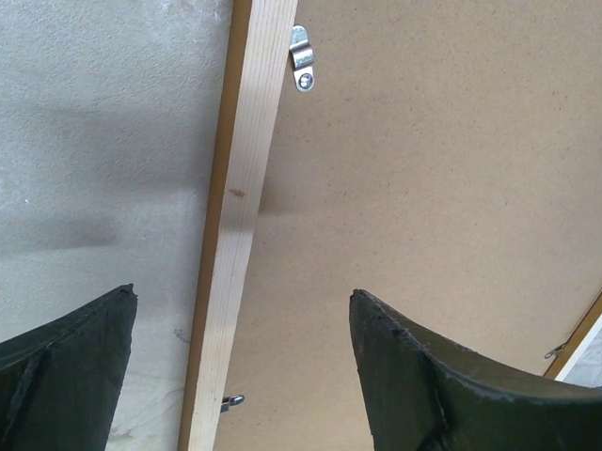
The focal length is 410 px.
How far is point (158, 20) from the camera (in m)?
0.13
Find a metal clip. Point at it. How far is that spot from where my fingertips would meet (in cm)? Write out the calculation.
Where the fingertips would meet: pixel (243, 295), depth: about 14.8 cm
Metal clip: pixel (301, 51), depth: about 14.8 cm
Ahead = object depth - fingertip depth = 14.8 - 14.8 = 0.0 cm
Right of the fingertips: about 2.1 cm
Down from the fingertips: about -9.0 cm
Distance = sqrt(ahead^2 + right^2 + down^2) = sqrt(0.0^2 + 2.1^2 + (-9.0)^2) = 9.2 cm
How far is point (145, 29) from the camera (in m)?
0.13
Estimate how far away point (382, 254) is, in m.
0.22
